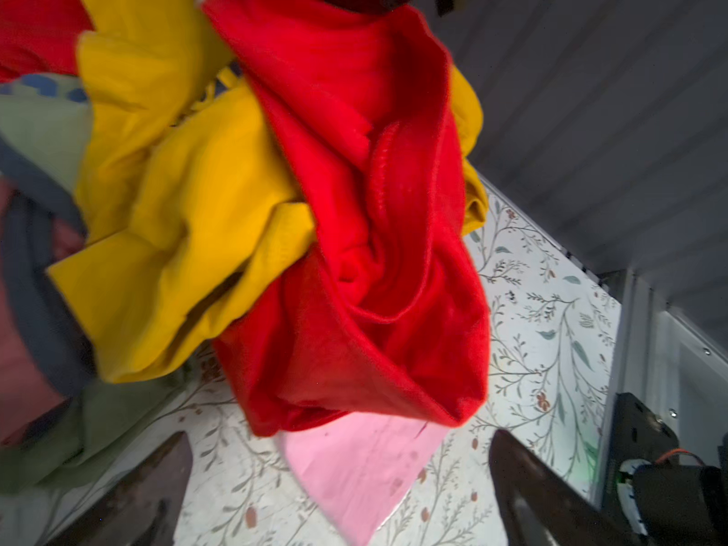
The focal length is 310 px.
Tell me the distance from the camera to the light pink garment at pixel 356,477. (in millimeters) Tell me briefly. 221 millimeters.
Tell me the distance from the camera to the point at 119,313. (in millimeters) Tell me briefly. 144 millimeters.
Tell me the distance from the camera to the hanging cloth at pixel 374,237. (in millimeters) Tell me briefly. 128 millimeters.
Tell me the distance from the camera to the point at 459,52. (in millimeters) Tell me briefly. 462 millimeters.
Tell me the distance from the camera to the point at 494,57. (in millimeters) Tell me briefly. 445 millimeters.
Tell me the distance from the camera to the point at 496,398. (in millimeters) Tell me briefly. 304 millimeters.
At what distance from the camera does the point at 615,445 appear? (in millimeters) Tell me briefly. 328 millimeters or so.
